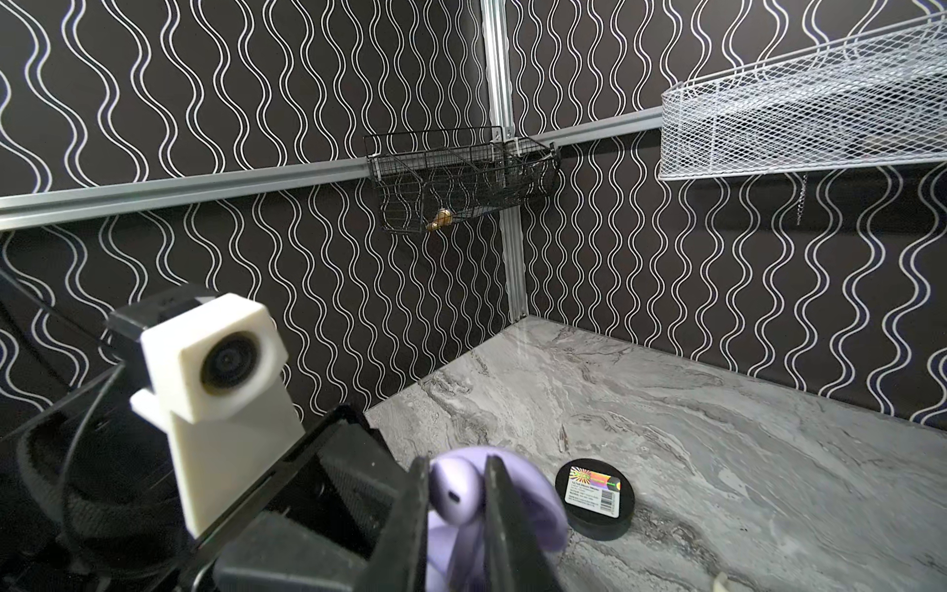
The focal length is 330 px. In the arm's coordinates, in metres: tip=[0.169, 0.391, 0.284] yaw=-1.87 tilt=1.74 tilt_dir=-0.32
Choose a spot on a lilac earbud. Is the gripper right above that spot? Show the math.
Lilac earbud: pixel (455, 491)
Where the gripper would land: (461, 478)
Error right in the picture ≈ 0.000 m
Error up in the picture ≈ -0.014 m
Picture right, in the arm's axes = (cos(yaw), sin(yaw)) = (cos(-1.87), sin(-1.87)) = (-0.295, -0.956)
Picture up, in the arm's axes = (-sin(yaw), cos(yaw)) = (0.956, -0.295)
Move = error right · picture right + error up · picture up = 0.000 · (-0.295, -0.956) + (-0.014) · (0.956, -0.295) = (-0.013, 0.004) m
New position = tip + move = (0.169, 0.391) + (-0.013, 0.004) = (0.156, 0.395) m
Distance to move = √((-0.013)² + 0.004²) = 0.014 m
Lined up (within 0.02 m)? 0.014 < 0.02, so yes
